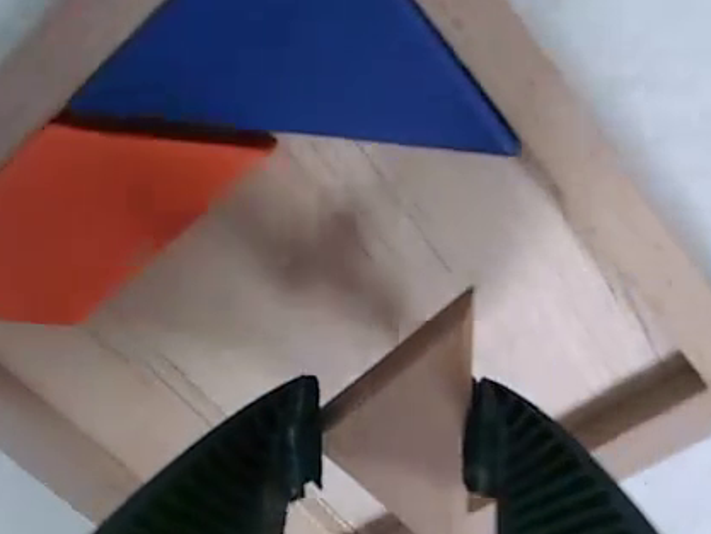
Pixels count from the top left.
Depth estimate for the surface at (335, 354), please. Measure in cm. 15 cm
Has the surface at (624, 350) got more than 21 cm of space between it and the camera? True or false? false
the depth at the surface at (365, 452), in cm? 12 cm
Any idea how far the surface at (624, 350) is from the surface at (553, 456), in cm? 4 cm
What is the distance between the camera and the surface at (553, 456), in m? 0.11 m
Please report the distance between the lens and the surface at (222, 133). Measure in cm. 12 cm
